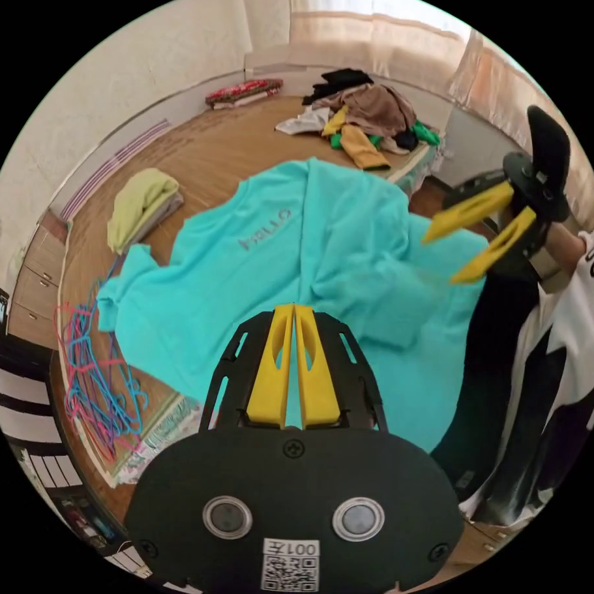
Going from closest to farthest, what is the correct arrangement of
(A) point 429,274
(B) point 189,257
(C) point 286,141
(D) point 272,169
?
(A) point 429,274 → (B) point 189,257 → (D) point 272,169 → (C) point 286,141

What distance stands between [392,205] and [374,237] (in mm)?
96

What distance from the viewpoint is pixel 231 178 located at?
0.457 metres

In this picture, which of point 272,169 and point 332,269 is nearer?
point 332,269

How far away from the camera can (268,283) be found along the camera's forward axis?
0.979 ft

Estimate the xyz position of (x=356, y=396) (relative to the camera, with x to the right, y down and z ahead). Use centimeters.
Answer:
(2.4, 4.0, 6.5)

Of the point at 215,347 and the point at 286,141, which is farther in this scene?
the point at 286,141

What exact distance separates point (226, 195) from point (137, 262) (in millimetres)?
272

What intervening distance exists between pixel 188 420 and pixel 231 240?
1.229ft

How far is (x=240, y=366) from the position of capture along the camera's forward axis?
0.077 m

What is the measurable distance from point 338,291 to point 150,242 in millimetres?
499

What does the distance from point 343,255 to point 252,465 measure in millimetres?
284

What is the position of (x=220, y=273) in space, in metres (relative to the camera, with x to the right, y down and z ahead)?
(-0.138, -0.043, 0.313)

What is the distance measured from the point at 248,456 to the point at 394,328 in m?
0.222

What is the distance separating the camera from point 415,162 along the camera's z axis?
1.555ft

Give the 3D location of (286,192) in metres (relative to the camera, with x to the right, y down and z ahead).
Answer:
(-0.024, -0.235, 0.376)

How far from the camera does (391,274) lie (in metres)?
0.247

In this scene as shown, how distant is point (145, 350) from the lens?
0.794 feet

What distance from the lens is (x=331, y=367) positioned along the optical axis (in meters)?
0.078

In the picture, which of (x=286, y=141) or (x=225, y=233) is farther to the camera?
(x=286, y=141)

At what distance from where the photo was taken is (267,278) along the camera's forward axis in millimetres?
302

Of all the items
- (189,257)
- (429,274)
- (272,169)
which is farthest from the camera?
(272,169)

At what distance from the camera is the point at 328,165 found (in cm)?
36.5
